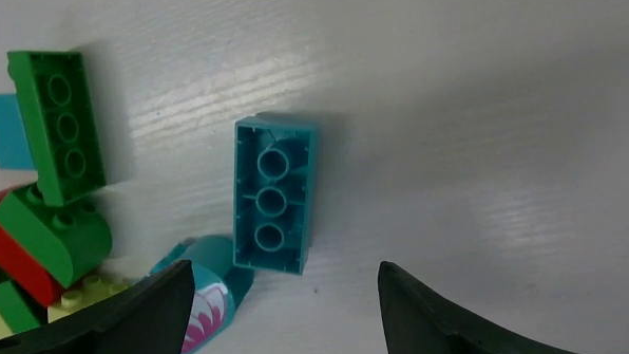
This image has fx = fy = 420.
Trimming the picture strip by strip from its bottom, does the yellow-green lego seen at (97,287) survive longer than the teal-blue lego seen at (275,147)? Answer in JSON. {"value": "no"}
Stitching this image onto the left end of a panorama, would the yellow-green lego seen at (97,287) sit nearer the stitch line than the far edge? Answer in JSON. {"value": "no"}
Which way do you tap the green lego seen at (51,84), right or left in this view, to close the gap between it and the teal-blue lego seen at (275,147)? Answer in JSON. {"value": "right"}
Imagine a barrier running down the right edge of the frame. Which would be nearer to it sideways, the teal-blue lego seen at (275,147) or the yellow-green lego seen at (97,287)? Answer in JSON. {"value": "the teal-blue lego"}
